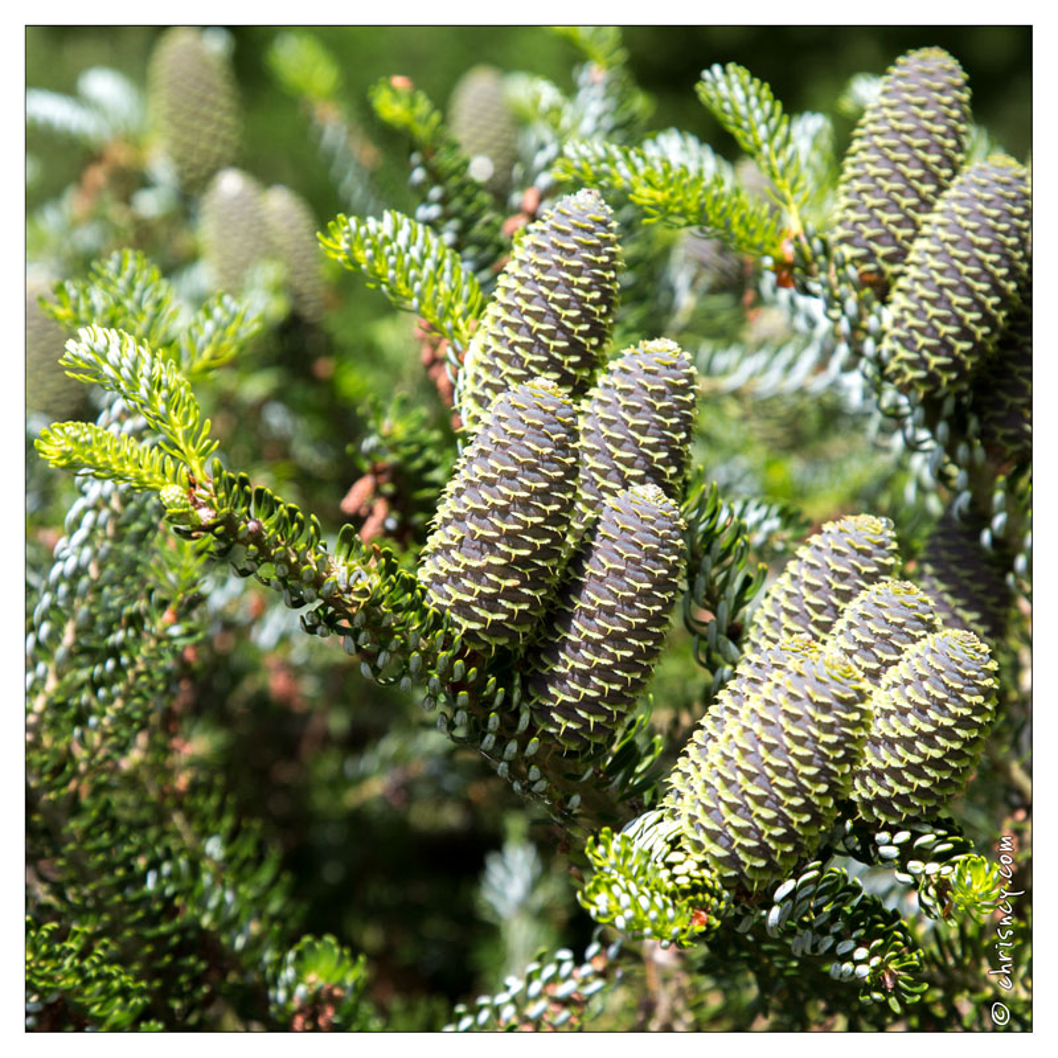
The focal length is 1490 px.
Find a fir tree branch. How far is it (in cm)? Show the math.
Position in the image: (409, 269)
Edge pixels: (335, 220), (476, 316)
Size in pixels = √((476 - 335)² + (316 - 220)²) = 171 px
Real size ≈ 4.1 cm
Depth = focal length · real size / size in pixels = 1490 · 4.1 / 171 = 35.7 cm
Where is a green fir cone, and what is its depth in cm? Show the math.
Position in the image: (505, 519)
Edge pixels: (471, 643), (545, 381)
Size in pixels = √((545 - 471)² + (643 - 381)²) = 272 px
Real size ≈ 5.6 cm
Depth = focal length · real size / size in pixels = 1490 · 5.6 / 272 = 30.7 cm
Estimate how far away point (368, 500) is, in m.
0.38
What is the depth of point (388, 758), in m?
0.49
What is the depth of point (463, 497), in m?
0.31
